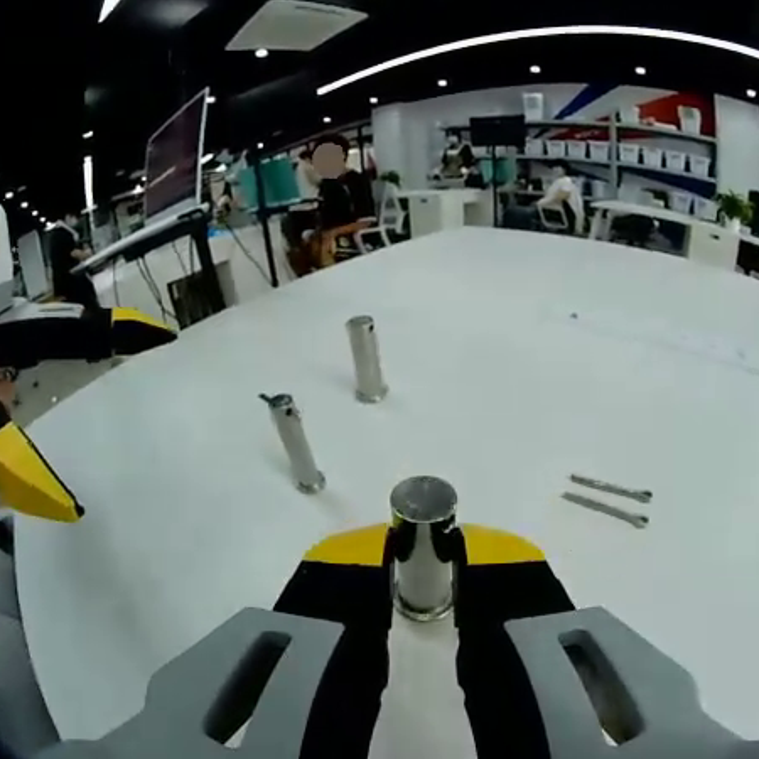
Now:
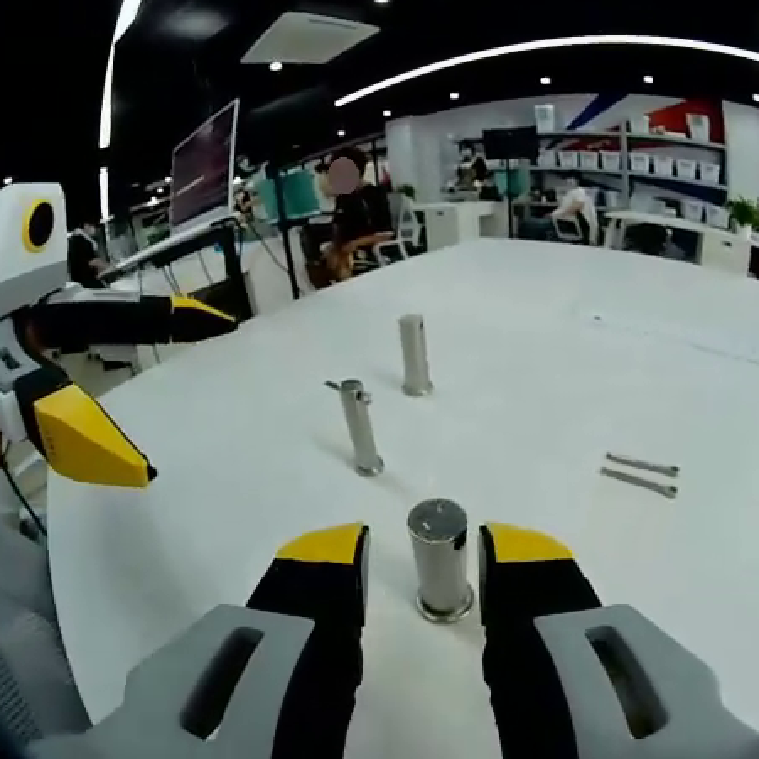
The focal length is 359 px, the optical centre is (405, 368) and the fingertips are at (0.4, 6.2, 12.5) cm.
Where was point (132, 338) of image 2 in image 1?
[77, 353]
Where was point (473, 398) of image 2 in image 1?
[429, 405]
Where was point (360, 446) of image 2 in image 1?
[297, 462]
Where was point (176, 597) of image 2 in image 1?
[130, 616]
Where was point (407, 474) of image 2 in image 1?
[351, 489]
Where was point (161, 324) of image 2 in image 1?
[102, 338]
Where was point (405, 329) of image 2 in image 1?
[354, 333]
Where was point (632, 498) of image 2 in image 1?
[597, 527]
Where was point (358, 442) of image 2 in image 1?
[295, 459]
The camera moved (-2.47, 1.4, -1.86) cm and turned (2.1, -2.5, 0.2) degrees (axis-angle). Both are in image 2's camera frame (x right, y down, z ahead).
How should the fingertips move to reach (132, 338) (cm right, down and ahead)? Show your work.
Same point in image 1: (77, 353)
Lens distortion: too large to triangulate
Depth by eye ~ 16.9 cm
Right of the camera ~ -16.4 cm
Down from the camera ~ -1.8 cm
From the fingertips = (right, down, depth) - fingertips = (-16.4, -1.8, 16.9) - (0.4, 6.2, 12.5) = (-16.8, -8.0, 4.4) cm
If I closed now, would that point be between the fingertips? no
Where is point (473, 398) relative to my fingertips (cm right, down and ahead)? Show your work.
Same point in image 1: (429, 405)
Lens distortion: small
Corrected for the turn = (429, 405) rotated by (-2.1, 2.5, -0.2) degrees = (445, 418)
Disparity in x = 445 - 473 = -28 px
Pixels from centre = 445 - 405 = 40 px
Depth = (focal length * move right - pixels from centre * move ahead) / disparity = (359 * (-2.47) - 40 * (-1.86)) / (-28) = (-886.73 - (-74.4)) / (-28) = -812.33 / (-28) = 29.0 cm
Right of the camera = (x - centre x) * depth / focal length = (473 - 405) * 29.0 / 359 = 5.5 cm
Down from the camera = (y - centre y) * depth / focal length = (398 - 368) * 29.0 / 359 = 2.4 cm
From the fingertips = (right, down, depth) - fingertips = (5.5, 2.4, 29.0) - (0.4, 6.2, 12.5) = (5.1, -3.8, 16.5) cm
If I closed now, would that point be between the fingertips? no
